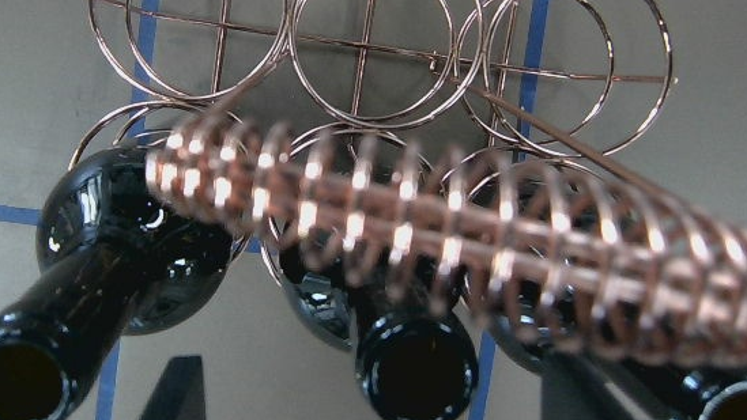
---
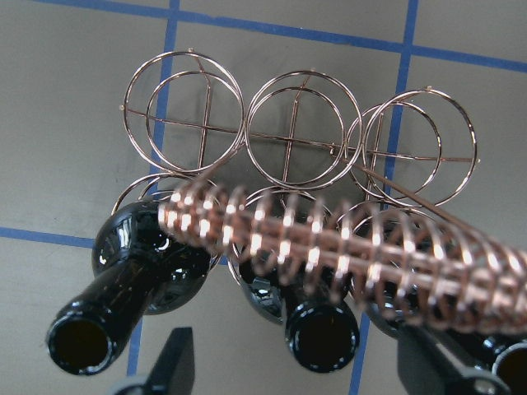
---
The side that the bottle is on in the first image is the left.
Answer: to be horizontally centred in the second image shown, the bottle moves right.
